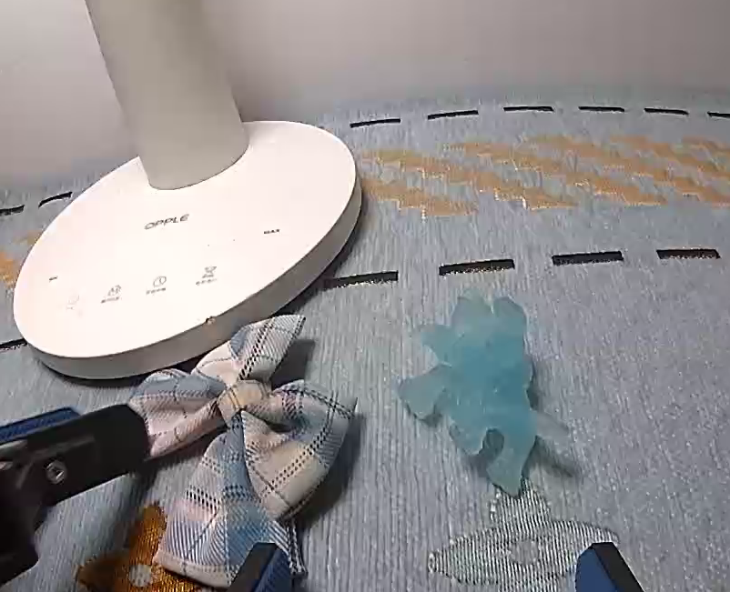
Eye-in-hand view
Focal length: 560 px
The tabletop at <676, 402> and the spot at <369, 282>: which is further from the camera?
The spot at <369, 282>, by depth.
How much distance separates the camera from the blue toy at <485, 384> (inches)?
5.5 in or so.
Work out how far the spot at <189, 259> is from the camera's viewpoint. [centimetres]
Around 20.0 cm.
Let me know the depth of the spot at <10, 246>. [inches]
11.3 in, roughly.
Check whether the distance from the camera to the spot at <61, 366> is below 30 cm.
Yes
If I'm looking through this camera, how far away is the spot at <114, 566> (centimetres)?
Roughly 13.3 cm.
